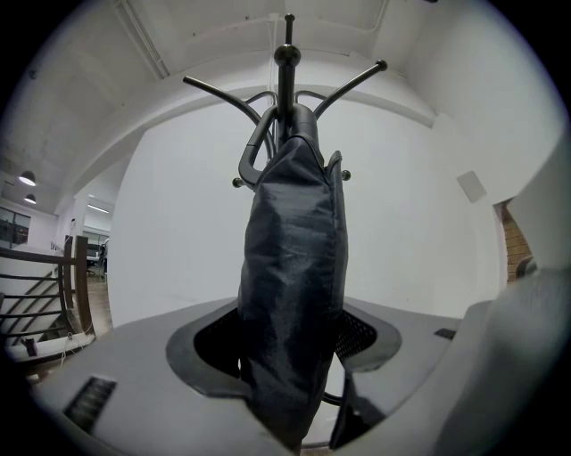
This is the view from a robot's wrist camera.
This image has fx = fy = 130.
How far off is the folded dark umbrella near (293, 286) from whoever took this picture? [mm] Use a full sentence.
The camera's distance to the folded dark umbrella near (293, 286) comes out to 65 mm.
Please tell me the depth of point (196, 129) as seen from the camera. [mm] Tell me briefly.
The camera is separated from point (196, 129) by 588 mm.
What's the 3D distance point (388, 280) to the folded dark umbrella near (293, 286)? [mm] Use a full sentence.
The direct distance between point (388, 280) and the folded dark umbrella near (293, 286) works out to 549 mm.
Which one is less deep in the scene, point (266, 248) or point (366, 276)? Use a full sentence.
The nearer to the camera, of point (266, 248) and point (366, 276), is point (266, 248).
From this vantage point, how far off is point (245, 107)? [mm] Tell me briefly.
The z-distance from the camera to point (245, 107) is 165 mm.
